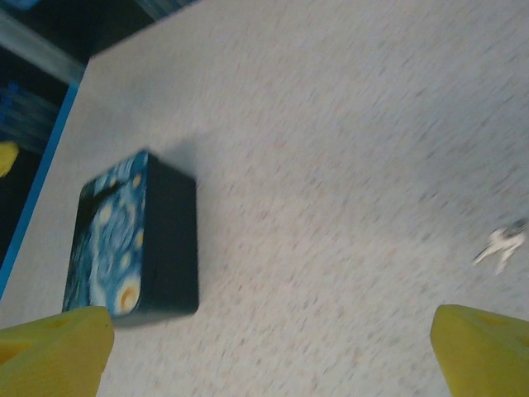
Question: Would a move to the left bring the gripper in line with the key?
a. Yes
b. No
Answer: b

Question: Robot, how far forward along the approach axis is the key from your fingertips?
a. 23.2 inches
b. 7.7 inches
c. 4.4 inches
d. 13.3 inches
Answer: c

